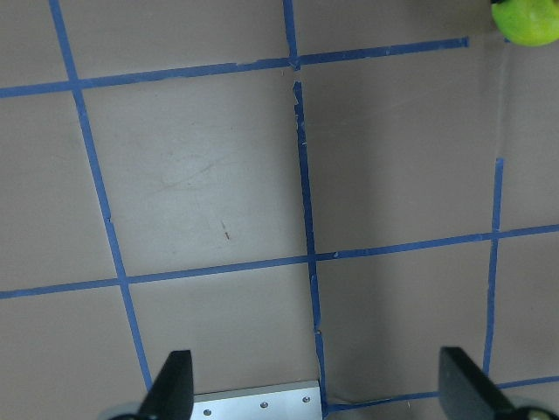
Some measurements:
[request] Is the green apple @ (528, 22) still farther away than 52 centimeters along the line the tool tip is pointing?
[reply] nope
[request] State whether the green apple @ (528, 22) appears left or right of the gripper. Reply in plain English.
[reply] Compared with the jaws, the green apple @ (528, 22) is off to the right.
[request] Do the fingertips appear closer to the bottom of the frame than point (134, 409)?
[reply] Nope.
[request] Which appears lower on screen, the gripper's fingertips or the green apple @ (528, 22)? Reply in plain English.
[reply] In the picture, the gripper's fingertips appear lower than the green apple @ (528, 22).
